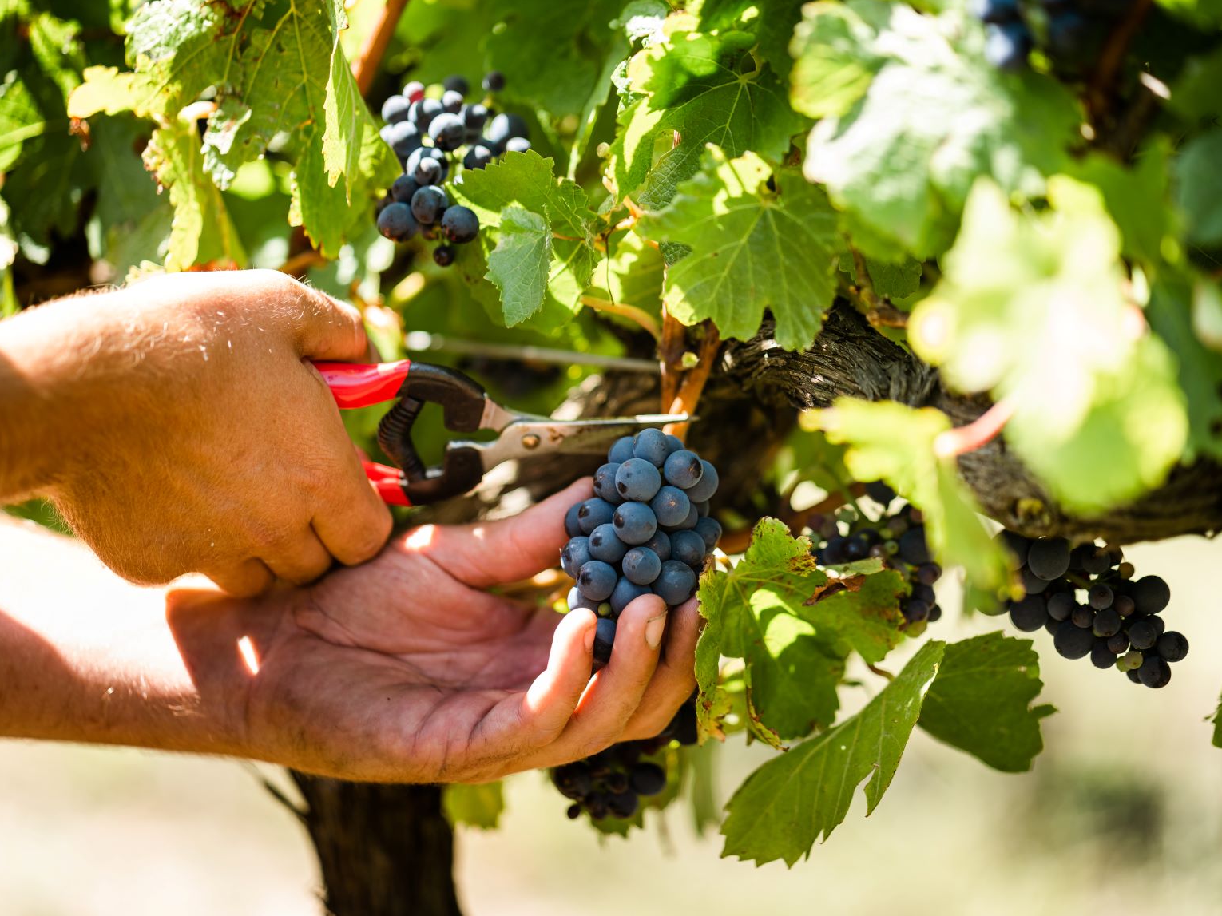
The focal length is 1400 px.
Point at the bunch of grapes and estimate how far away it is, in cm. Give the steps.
Position in the image: (641, 530)
Endpoints: (596, 660), (680, 442)
Size in the image = √((680 − 596)² + (660 − 442)²) = 234 px
Physical size ≈ 7.5 cm
Distance = focal length × physical size / size in the image = 1400 × 7.5 / 234 = 44.9 cm
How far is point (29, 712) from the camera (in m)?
0.530
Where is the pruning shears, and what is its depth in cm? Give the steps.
Position in the image: (462, 419)
Endpoints: (334, 400), (688, 419)
Size in the image = √((688 − 334)² + (419 − 400)²) = 355 px
Physical size ≈ 13.1 cm
Distance = focal length × physical size / size in the image = 1400 × 13.1 / 355 = 51.7 cm
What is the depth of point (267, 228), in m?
0.637
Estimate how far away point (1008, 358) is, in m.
0.313
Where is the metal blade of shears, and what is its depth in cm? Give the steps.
Position in the image: (565, 435)
Endpoints: (471, 446), (692, 418)
Size in the image = √((692 − 471)² + (446 − 418)²) = 223 px
Physical size ≈ 8.3 cm
Distance = focal length × physical size / size in the image = 1400 × 8.3 / 223 = 52.1 cm
